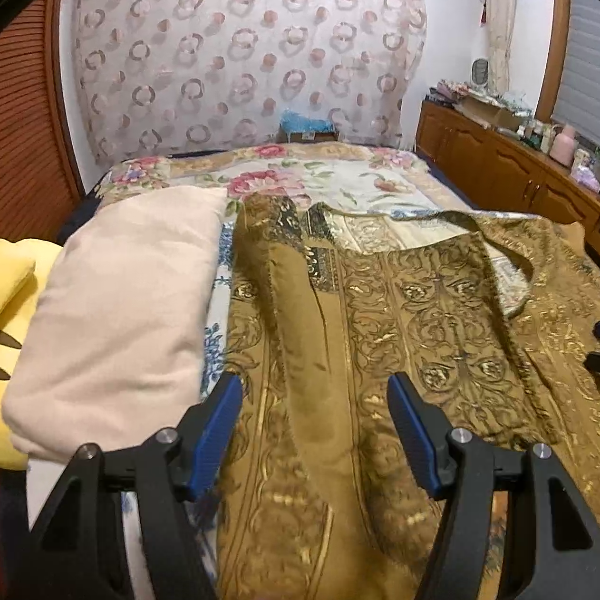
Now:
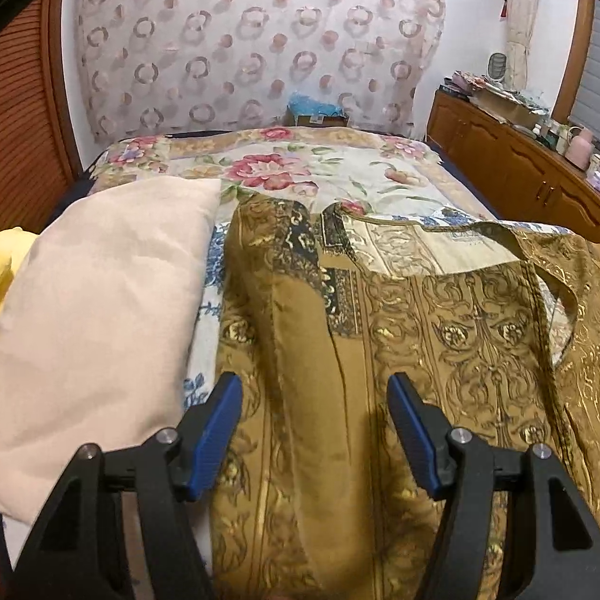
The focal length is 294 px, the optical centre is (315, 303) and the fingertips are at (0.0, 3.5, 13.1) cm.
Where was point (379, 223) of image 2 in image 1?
[355, 216]
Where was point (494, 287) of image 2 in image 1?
[448, 255]
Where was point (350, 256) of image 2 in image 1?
[330, 240]
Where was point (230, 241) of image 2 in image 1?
[238, 228]
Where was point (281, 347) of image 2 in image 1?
[275, 289]
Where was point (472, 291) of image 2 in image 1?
[430, 260]
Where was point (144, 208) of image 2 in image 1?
[166, 209]
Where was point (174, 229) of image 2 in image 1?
[194, 223]
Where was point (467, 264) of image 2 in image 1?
[427, 241]
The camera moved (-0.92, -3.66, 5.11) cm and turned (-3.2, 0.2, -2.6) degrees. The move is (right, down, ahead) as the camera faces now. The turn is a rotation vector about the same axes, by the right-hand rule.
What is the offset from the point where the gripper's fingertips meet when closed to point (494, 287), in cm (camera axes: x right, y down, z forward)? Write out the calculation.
Same point in image 1: (448, 255)
Lens distortion: too large to triangulate
Depth by eye ≈ 17.4 cm
Right of the camera ≈ 12.2 cm
Down from the camera ≈ -1.1 cm
Offset = (right, down, depth) - fingertips = (12.2, -1.1, 17.4) - (0.0, 3.5, 13.1) = (12.2, -4.6, 4.3) cm
Between the fingers? no
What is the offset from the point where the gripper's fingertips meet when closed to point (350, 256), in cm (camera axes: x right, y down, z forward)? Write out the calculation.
Same point in image 1: (330, 240)
Lens distortion: small
With the camera's turn undone = (330, 240) rotated by (3.2, -0.2, 2.6) degrees = (332, 223)
Shift in y = 223 - 256 = -33 px
Pixels from centre = 223 - 303 = -80 px
Depth = (focal length * move down - pixels from centre * move ahead) / shift = (294 * (-3.66) - (-80) * 5.11) / (-33) = (-1076.04 - (-408.8)) / (-33) = -667.24 / (-33) = 20.2 cm
Right of the camera = (x - centre x) * depth / focal length = (350 - 315) * 20.2 / 294 = 2.4 cm
Down from the camera = (y - centre y) * depth / focal length = (256 - 303) * 20.2 / 294 = -3.2 cm
Offset = (right, down, depth) - fingertips = (2.4, -3.2, 20.2) - (0.0, 3.5, 13.1) = (2.4, -6.7, 7.1) cm
Between the fingers? no
